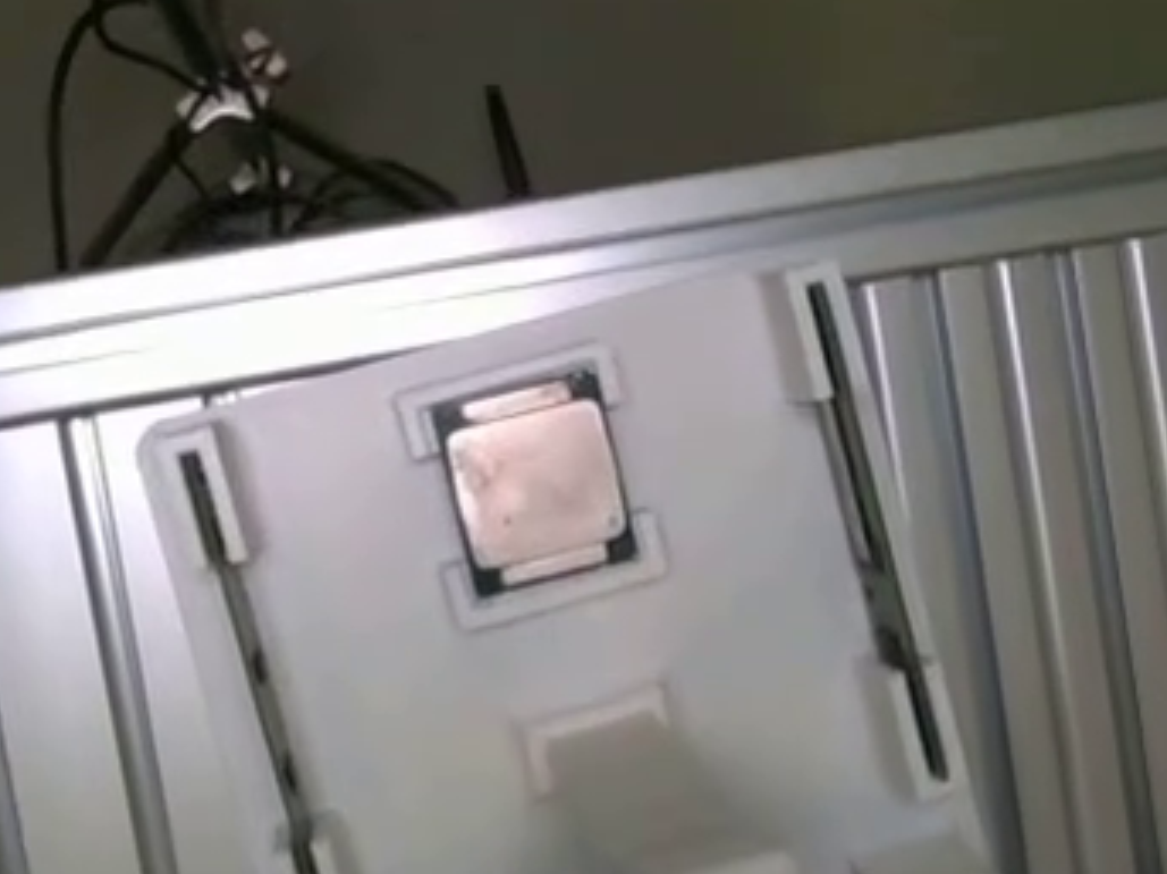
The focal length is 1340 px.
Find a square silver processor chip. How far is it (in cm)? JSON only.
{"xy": [532, 464], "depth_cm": 34.6}
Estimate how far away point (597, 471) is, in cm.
34.6
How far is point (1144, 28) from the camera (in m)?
1.26
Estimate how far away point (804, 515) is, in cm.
36.5
